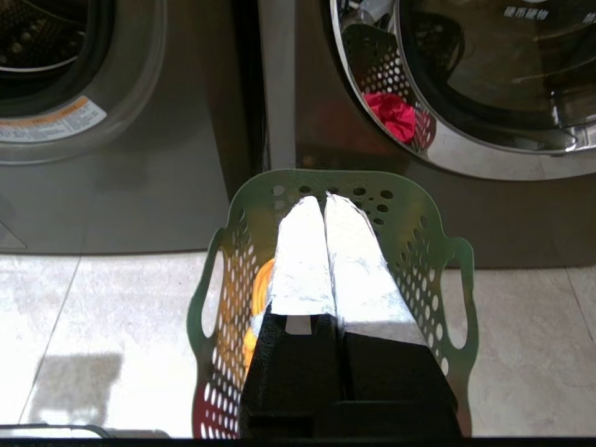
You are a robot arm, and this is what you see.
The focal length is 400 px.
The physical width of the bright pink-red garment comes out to 35 millimeters.
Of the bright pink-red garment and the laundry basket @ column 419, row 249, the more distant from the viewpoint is the laundry basket.
